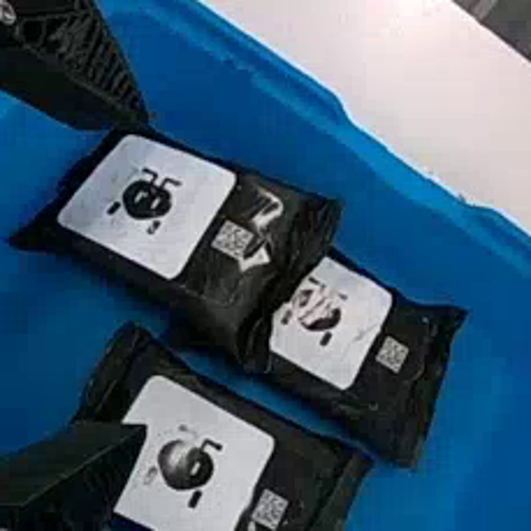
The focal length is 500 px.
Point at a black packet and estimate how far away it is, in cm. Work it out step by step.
Position in the image: (205, 235)
Endpoints: (70, 169), (294, 287)
Size in the image = √((294 - 70)² + (287 - 169)²) = 253 px
Physical size ≈ 12.1 cm
Depth = focal length · physical size / size in the image = 500 · 12.1 / 253 = 23.9 cm
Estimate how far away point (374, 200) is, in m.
0.257
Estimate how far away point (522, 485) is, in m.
0.261
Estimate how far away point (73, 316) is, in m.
0.241
